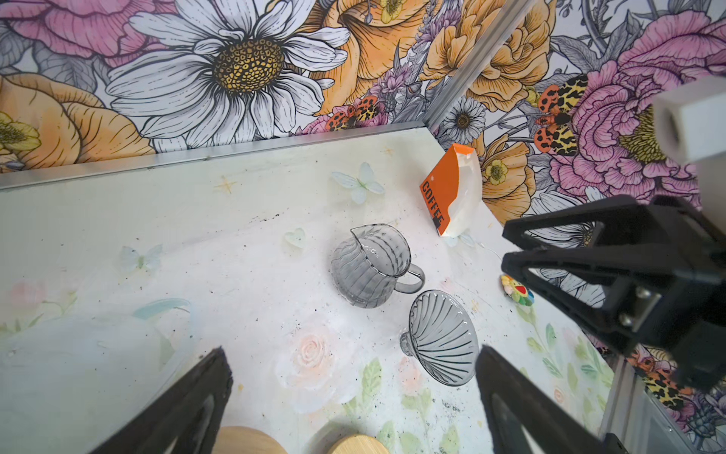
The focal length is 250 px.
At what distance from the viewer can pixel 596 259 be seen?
0.479 feet

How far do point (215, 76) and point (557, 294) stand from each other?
1.476 feet

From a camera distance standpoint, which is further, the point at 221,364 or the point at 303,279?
the point at 303,279

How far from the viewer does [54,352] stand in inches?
9.81

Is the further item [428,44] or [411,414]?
[428,44]

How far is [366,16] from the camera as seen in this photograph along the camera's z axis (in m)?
0.41

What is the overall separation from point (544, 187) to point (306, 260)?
611mm

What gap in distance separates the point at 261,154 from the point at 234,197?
0.332 ft

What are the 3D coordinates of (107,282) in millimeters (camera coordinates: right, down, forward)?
(-282, 69, 292)

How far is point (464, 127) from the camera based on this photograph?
74.6 centimetres

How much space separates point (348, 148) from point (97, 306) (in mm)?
461

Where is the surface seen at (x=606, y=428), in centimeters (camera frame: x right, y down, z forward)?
(47.1, 36.5, 47.6)

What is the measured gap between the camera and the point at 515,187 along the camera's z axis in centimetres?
68.5

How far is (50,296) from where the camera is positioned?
268mm

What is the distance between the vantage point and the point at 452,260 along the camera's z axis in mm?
528

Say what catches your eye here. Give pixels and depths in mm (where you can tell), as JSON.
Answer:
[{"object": "grey glass dripper", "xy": [443, 338]}, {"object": "pack", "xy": [452, 196], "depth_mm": 502}]

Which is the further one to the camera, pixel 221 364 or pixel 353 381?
pixel 353 381

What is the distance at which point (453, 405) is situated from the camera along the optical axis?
0.38m
